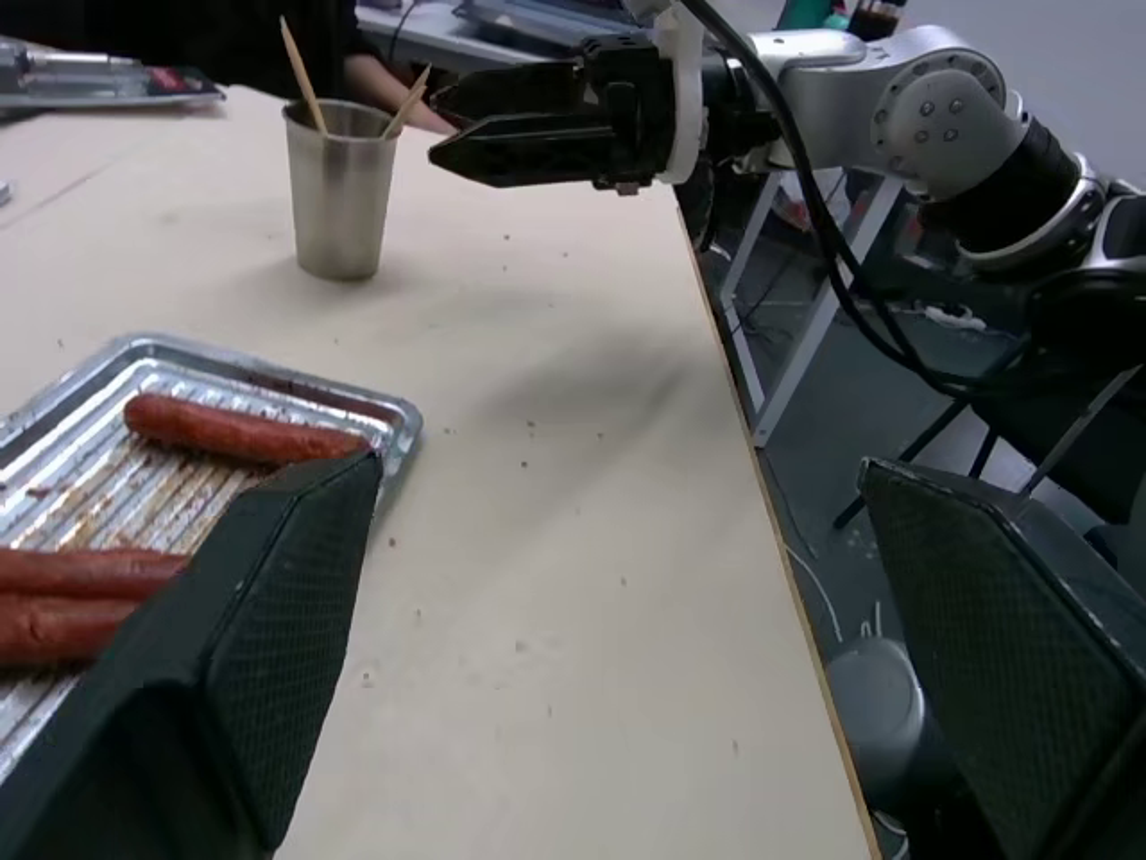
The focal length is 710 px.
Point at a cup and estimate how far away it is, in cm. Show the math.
Pixel: (342, 187)
Opposite edges: (341, 101), (341, 280)
Size in the image = 280 − 101 = 179 px
Physical size ≈ 10.8 cm
Distance = focal length × physical size ÷ size in the image = 710 × 10.8 ÷ 179 = 42.8 cm
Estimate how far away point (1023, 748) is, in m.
0.067
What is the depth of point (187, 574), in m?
0.064
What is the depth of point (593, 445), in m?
0.334
